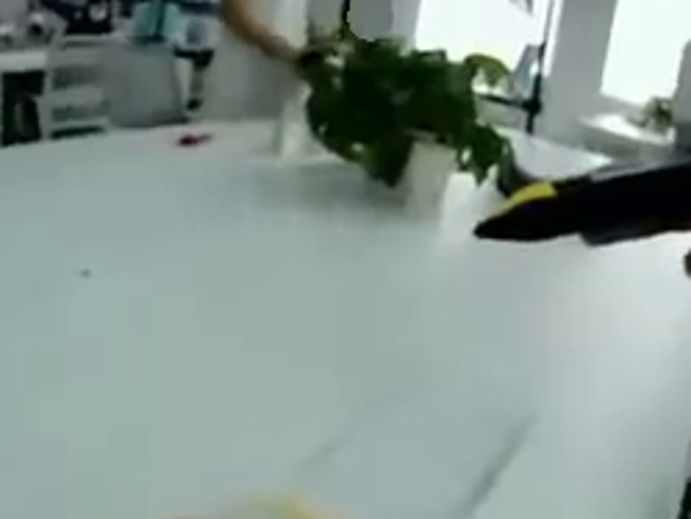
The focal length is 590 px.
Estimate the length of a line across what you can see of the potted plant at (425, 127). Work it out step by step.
True size ≈ 33.0 cm
Edges: (306, 104), (505, 143)
Apparent size = √((505 - 306)² + (143 - 104)²) = 203 px
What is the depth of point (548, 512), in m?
0.364
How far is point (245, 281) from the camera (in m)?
0.633
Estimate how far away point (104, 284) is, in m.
0.572
